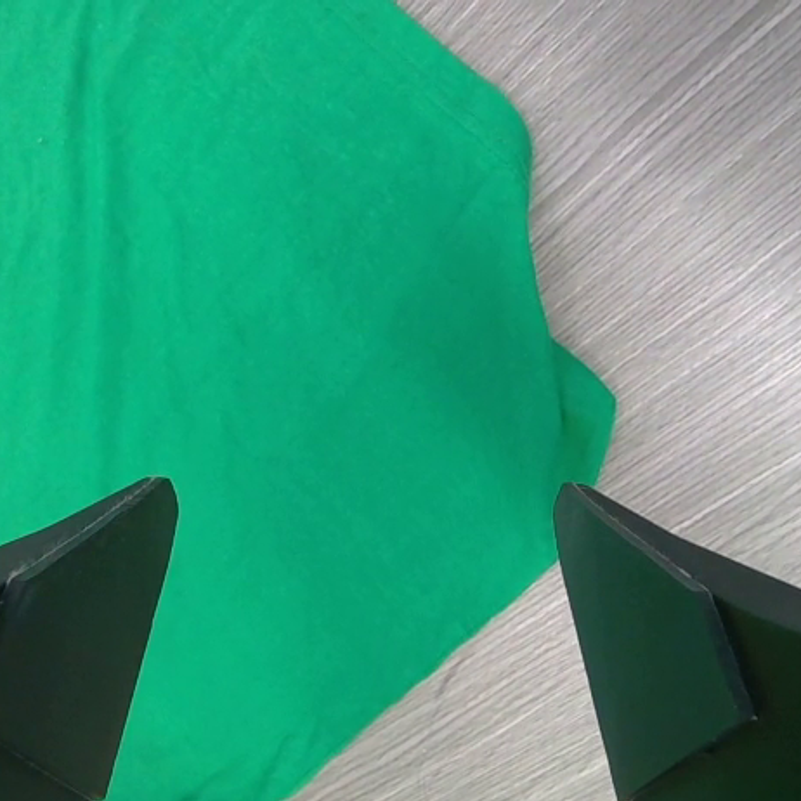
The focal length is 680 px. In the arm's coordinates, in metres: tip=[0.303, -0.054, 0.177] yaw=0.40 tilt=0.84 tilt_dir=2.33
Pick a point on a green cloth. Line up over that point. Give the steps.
Green cloth: pixel (201, 243)
Going straight down, the gripper lands at: (499, 422)
Offset right in the image ~ -0.148 m
Offset up in the image ~ 0.083 m
Image right, in the arm's axes = (cos(yaw), sin(yaw)) = (cos(0.40), sin(0.40)) = (0.921, 0.389)
Image up, in the arm's axes = (-sin(yaw), cos(yaw)) = (-0.389, 0.921)
Move = offset right * image right + offset up * image up = -0.148 * (0.921, 0.389) + 0.083 * (-0.389, 0.921) = (-0.169, 0.019) m
Target = tip + move = (0.303, -0.054) + (-0.169, 0.019) = (0.134, -0.035) m
Length of the move = sqrt((-0.169)**2 + 0.019**2) = 0.170 m
Lined up before moving (within 0.02 m)? 0.170 >= 0.02, so no
